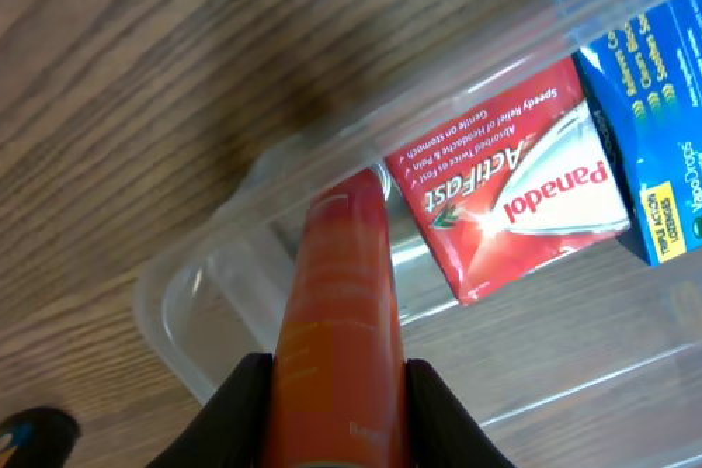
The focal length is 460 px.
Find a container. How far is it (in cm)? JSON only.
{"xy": [608, 364], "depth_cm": 24.5}
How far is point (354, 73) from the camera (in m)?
0.181
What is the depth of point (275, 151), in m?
0.193
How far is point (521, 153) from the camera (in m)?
0.160
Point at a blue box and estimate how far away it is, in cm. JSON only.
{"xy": [680, 69], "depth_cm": 14.5}
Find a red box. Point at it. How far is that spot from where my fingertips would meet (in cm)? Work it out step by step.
Where the fingertips would meet: at (329, 378), depth ≈ 9.5 cm
Red box: at (503, 177), depth ≈ 16.3 cm
Ahead = object depth − fingertip depth = 16.3 − 9.5 = 6.8 cm
Right of the fingertips ≈ 6.1 cm
Down from the fingertips ≈ -4.8 cm
Total distance = √(ahead² + right² + down²) = √(6.8² + 6.1² + (-4.8)²) = 10.3 cm
